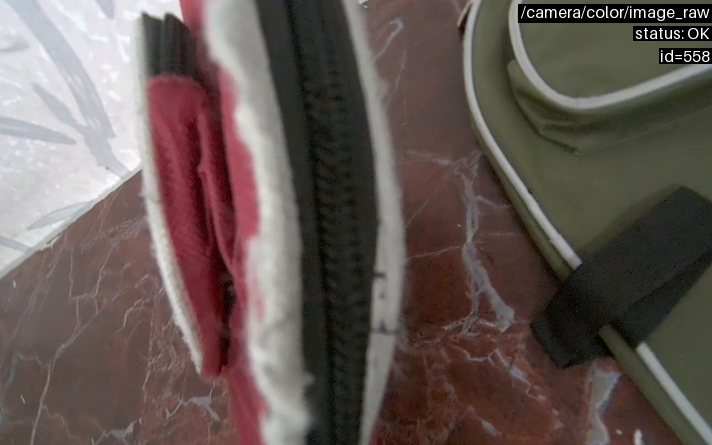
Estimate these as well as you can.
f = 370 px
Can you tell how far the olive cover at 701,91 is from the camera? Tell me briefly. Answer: Roughly 0.156 m.
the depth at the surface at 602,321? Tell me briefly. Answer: 0.148 m.
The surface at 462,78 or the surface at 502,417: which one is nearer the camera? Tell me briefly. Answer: The nearer one is the surface at 502,417.
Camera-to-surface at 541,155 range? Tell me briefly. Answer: I'd say 0.176 m.
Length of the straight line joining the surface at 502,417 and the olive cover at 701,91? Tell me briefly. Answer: Roughly 0.139 m in a straight line.
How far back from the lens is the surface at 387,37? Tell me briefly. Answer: I'd estimate 0.256 m.
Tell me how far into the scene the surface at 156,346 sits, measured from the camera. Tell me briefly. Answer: Roughly 0.260 m from the viewpoint.
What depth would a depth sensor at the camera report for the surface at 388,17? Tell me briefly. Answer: The depth is 0.260 m.
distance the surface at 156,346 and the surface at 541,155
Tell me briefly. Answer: Around 0.275 m.
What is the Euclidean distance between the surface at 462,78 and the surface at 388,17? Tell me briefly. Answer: Roughly 0.074 m.
